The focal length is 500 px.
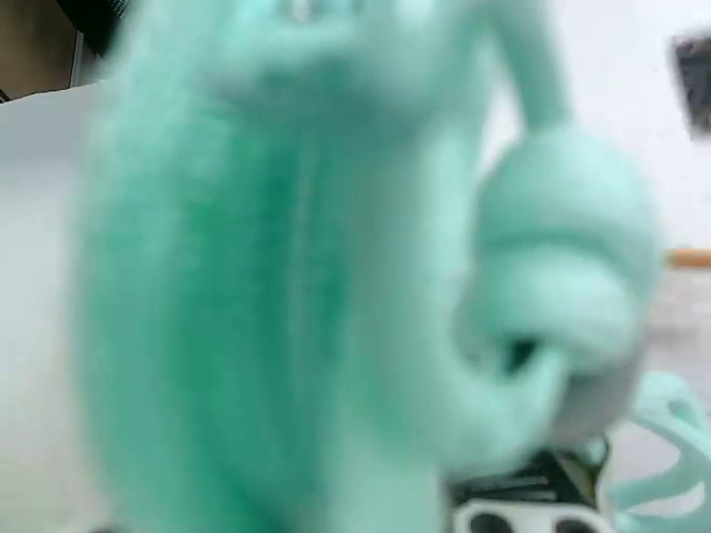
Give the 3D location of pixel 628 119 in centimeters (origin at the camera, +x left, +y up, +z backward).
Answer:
(-17.6, 9.5, -32.5)

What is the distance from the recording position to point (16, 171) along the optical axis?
347 millimetres

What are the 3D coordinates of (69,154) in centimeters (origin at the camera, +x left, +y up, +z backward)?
(20.0, 7.8, -35.2)

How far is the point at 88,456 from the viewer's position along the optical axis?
23.2 centimetres

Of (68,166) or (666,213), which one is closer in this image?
(666,213)

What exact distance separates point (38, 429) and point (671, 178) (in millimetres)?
366

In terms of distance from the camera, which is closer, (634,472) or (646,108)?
(634,472)

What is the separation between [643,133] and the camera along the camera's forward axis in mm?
316

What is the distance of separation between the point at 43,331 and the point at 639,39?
0.440m

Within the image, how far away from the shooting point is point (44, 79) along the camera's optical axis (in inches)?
35.97

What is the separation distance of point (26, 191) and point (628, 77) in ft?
1.365

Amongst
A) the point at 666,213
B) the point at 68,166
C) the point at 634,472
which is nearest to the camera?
the point at 634,472

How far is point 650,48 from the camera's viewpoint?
363mm

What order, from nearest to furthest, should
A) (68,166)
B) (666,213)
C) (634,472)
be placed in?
(634,472)
(666,213)
(68,166)

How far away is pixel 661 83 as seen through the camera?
341 millimetres

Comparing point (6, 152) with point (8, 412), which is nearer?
point (8, 412)

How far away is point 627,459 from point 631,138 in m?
0.200

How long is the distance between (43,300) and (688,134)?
0.397 m

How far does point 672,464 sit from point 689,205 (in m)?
0.148

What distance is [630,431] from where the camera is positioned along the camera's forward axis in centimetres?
21.8

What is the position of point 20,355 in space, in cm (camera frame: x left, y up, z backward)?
(17.7, -4.8, -26.6)

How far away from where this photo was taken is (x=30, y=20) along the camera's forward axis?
2.902ft

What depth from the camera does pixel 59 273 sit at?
294 millimetres
